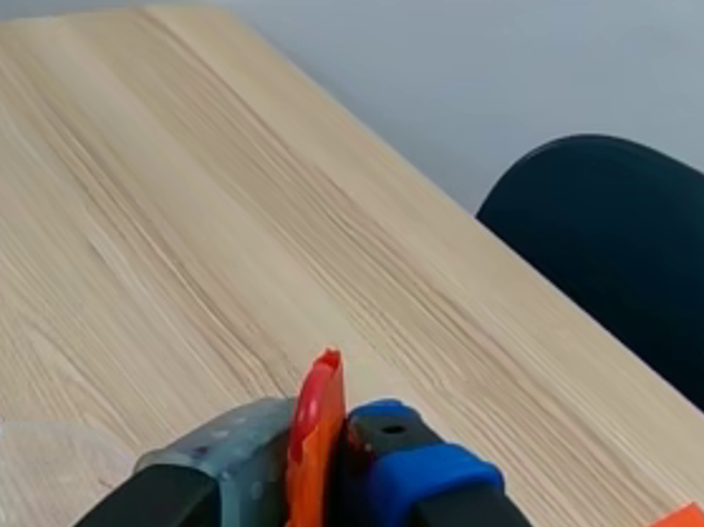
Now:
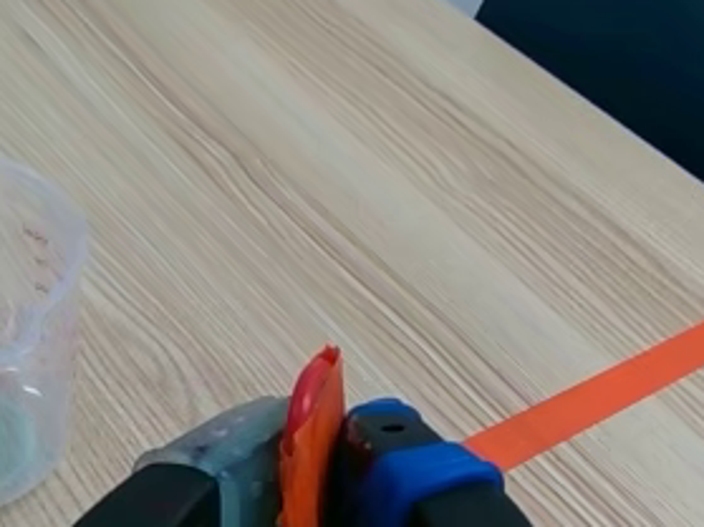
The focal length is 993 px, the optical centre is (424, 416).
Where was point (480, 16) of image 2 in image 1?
[480, 216]
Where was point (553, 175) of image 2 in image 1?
[537, 379]
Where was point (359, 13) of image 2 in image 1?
[375, 217]
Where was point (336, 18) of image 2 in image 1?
[355, 223]
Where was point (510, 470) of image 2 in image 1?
out of view
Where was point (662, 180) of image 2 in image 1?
[631, 381]
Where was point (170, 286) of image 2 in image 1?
hidden
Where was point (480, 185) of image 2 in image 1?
[473, 390]
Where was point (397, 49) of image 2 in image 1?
[407, 253]
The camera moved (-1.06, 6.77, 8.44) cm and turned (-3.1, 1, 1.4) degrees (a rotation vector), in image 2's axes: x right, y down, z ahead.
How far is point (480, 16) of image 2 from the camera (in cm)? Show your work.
Same point in image 1: (480, 216)
Lens distortion: small
Without the rotation = (480, 216) rotated by (3.1, -1, -1.4) degrees = (458, 158)
Disparity in y = 158 - 16 = 142 px
Pixels from centre = 158 - 416 = -258 px
Depth = (focal length * move down - pixels from centre * move ahead) / disparity = (993 * 6.77 - (-258) * 8.44) / 142 = (6722.61 - (-2177.52)) / 142 = 8900.13 / 142 = 62.7 cm
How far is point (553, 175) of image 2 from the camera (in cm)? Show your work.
Same point in image 1: (537, 379)
Lens distortion: small
Without the rotation = (537, 379) rotated by (3.1, -1, -1.4) degrees = (518, 323)
Disparity in y = 323 - 175 = 148 px
Pixels from centre = 323 - 416 = -93 px
Depth = (focal length * move down - pixels from centre * move ahead) / disparity = (993 * 6.77 - (-93) * 8.44) / 148 = (6722.61 - (-784.92)) / 148 = 7507.53 / 148 = 50.7 cm
